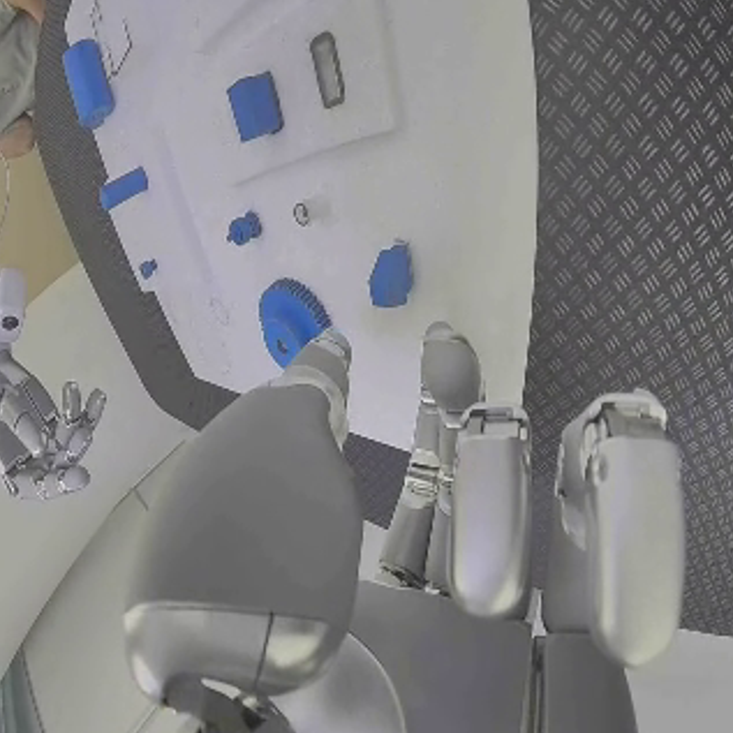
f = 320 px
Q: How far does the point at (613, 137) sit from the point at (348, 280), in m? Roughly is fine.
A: 0.13 metres
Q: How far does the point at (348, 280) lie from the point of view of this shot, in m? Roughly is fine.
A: 0.16 metres
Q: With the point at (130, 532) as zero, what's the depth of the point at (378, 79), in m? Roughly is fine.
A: -0.91 metres
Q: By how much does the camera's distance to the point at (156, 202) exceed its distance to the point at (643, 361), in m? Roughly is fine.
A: 0.10 metres
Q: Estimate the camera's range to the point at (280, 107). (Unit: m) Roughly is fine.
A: 0.12 metres
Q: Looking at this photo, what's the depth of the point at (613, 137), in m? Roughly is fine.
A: 0.08 metres
